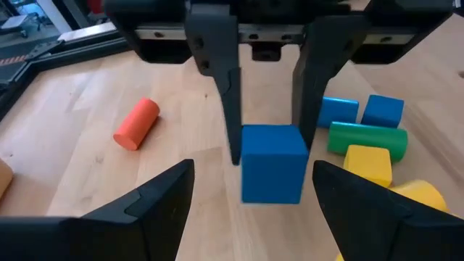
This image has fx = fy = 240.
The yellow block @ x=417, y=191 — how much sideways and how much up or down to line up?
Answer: 12.0 centimeters right and 3.9 centimeters down.
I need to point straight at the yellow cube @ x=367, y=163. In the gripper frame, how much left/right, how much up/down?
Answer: 9.4 centimeters right and 2.9 centimeters down.
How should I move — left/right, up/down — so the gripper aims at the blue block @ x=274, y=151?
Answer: 0.8 centimeters right and 1.2 centimeters up.
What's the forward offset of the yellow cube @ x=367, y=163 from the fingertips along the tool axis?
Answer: 6.7 centimeters.
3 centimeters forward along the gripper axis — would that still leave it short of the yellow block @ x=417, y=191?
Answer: Yes.
